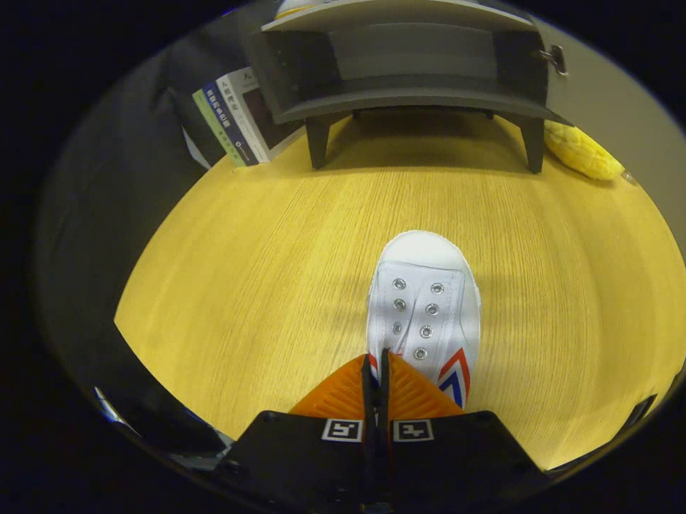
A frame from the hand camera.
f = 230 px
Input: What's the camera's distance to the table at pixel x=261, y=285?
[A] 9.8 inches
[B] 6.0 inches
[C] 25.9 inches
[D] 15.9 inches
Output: [A] 9.8 inches
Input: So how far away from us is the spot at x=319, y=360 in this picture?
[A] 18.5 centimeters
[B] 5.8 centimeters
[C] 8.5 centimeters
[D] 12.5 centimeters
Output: [A] 18.5 centimeters
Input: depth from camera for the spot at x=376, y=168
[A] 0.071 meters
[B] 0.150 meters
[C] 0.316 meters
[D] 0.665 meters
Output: [C] 0.316 meters
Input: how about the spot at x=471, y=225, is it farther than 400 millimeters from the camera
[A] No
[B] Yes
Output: [A] No
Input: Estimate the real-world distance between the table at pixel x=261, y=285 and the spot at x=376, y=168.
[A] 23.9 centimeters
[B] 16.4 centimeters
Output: [A] 23.9 centimeters
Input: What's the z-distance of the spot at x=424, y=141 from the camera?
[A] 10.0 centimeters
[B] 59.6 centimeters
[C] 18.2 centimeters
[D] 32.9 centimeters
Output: [D] 32.9 centimeters
